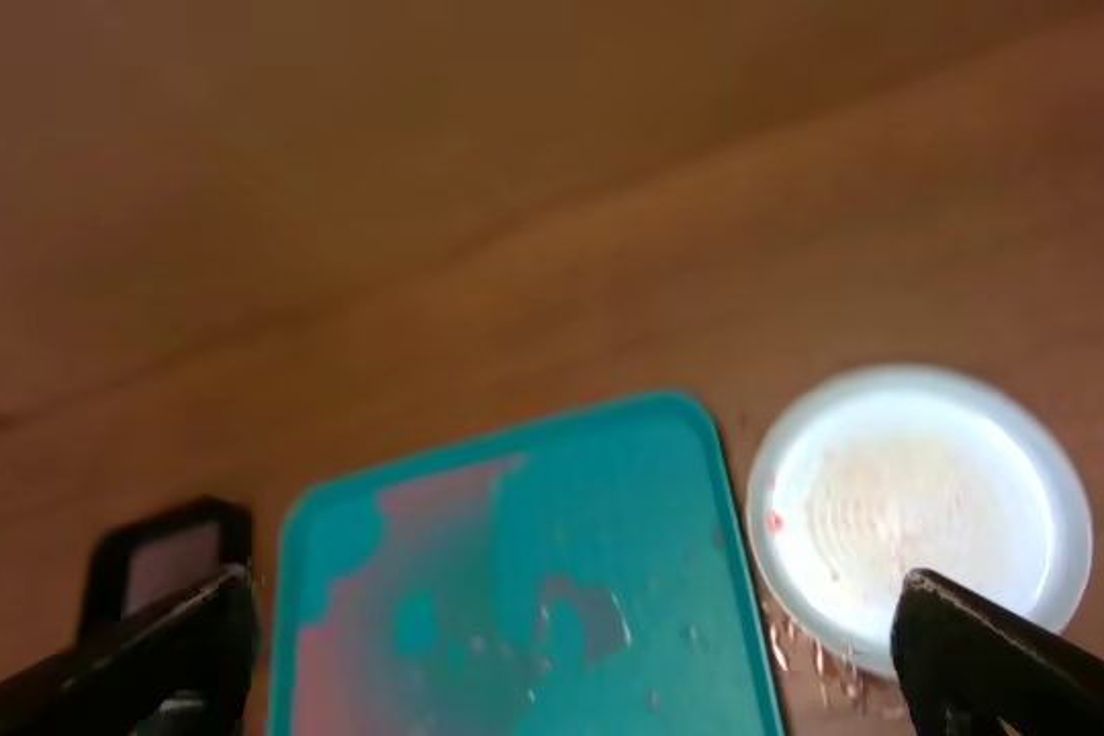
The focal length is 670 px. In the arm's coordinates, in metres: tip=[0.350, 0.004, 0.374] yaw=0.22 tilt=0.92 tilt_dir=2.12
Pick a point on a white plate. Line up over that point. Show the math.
White plate: at (912, 477)
Spot straight below the gripper: (813, 652)
Error right in the image: about 0.075 m
Error up in the image: about 0.102 m
Image right, in the arm's axes = (cos(yaw), sin(yaw)) = (cos(0.22), sin(0.22)) = (0.976, 0.218)
Image up, in the arm's axes = (-sin(yaw), cos(yaw)) = (-0.218, 0.976)
Move = error right * image right + error up * image up = 0.075 * (0.976, 0.218) + 0.102 * (-0.218, 0.976) = (0.051, 0.116) m
Target = tip + move = (0.350, 0.004) + (0.051, 0.116) = (0.401, 0.120) m
Length of the move = sqrt(0.051^2 + 0.116^2) = 0.127 m
Lined up before the move (within 0.02 m)? 0.127 >= 0.02, so no
